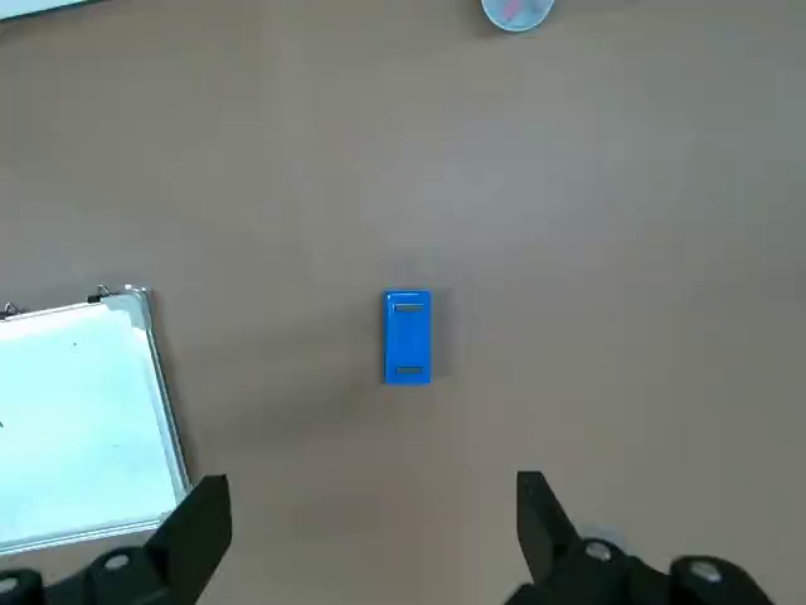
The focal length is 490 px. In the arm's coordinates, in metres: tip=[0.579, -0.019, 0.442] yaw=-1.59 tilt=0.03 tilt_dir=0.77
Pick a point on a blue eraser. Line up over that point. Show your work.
Blue eraser: at (407, 308)
Where the gripper would land: (407, 320)
Gap right in the image ≈ 0.001 m
Gap up in the image ≈ 0.014 m
Image right, in the arm's axes = (cos(yaw), sin(yaw)) = (cos(-1.59), sin(-1.59)) = (-0.019, -1.000)
Image up, in the arm's axes = (-sin(yaw), cos(yaw)) = (1.000, -0.019)
Move = gap right · image right + gap up · image up = 0.001 · (-0.019, -1.000) + 0.014 · (1.000, -0.019) = (0.014, -0.001) m
New position = tip + move = (0.579, -0.019) + (0.014, -0.001) = (0.593, -0.020) m
Distance to move = √(0.014² + (-0.001)²) = 0.014 m
Already lined up (within 0.02 m)? 0.014 < 0.02, so yes
